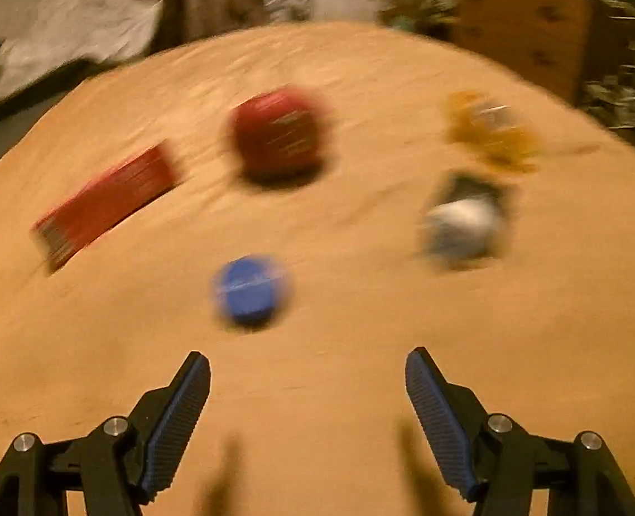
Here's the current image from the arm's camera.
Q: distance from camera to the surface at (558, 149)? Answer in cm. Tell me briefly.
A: The surface at (558, 149) has a depth from the camera of 28.8 cm.
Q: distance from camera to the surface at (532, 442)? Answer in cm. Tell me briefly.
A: The surface at (532, 442) has a depth from the camera of 6.1 cm.
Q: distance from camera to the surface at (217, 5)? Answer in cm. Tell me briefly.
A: The surface at (217, 5) has a depth from the camera of 172.0 cm.
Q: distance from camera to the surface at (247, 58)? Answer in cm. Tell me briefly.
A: The surface at (247, 58) has a depth from the camera of 65.1 cm.
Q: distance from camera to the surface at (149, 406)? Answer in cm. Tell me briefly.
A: The surface at (149, 406) has a depth from the camera of 7.9 cm.
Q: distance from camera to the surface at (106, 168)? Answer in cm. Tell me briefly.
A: The surface at (106, 168) has a depth from the camera of 33.0 cm.
